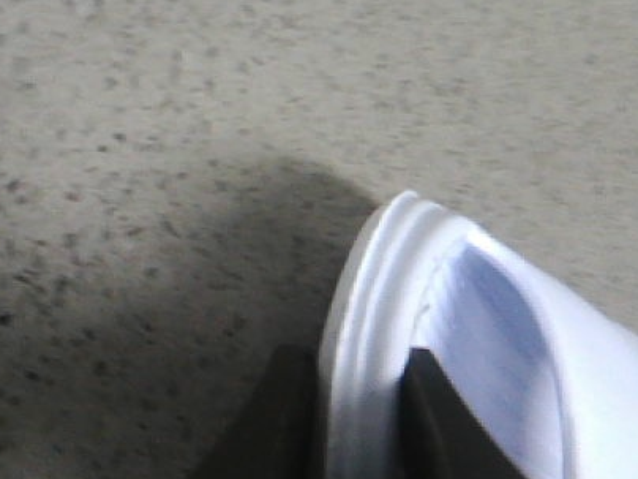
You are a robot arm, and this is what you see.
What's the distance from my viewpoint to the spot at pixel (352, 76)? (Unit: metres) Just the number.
0.199
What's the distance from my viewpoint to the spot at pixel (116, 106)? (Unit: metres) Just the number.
0.153
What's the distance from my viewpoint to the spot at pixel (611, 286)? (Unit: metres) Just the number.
0.299
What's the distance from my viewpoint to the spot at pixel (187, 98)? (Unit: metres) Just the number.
0.164
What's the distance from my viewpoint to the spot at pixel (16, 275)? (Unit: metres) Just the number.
0.140
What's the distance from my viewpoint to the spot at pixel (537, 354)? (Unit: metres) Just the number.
0.153
